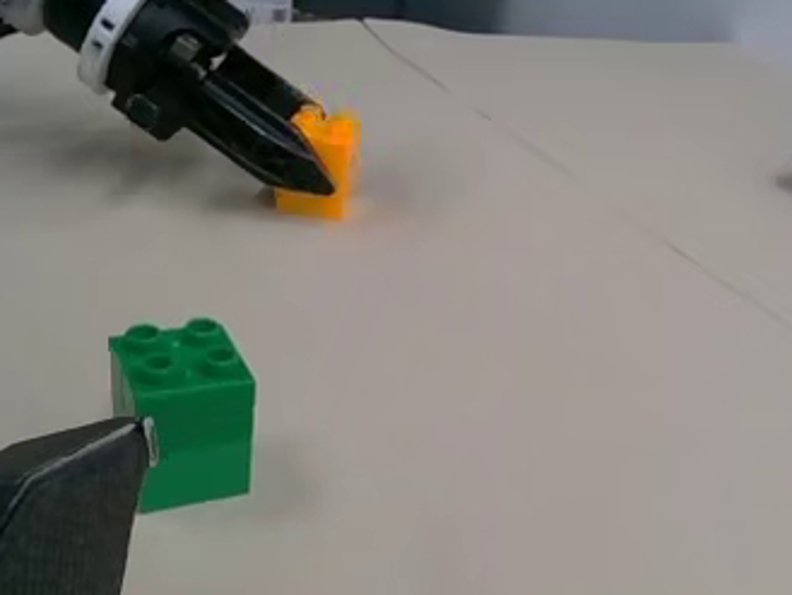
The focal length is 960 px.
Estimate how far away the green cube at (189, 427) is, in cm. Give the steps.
True size ≈ 4.4 cm
Endpoints: (172, 330), (202, 499)
Size in pixels = √((202 − 172)² + (499 − 330)²) = 172 px
Depth = focal length × true size / size in pixels = 960 × 4.4 / 172 = 24.6 cm
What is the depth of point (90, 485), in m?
0.09
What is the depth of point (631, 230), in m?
0.46
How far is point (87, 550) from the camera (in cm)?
8.4
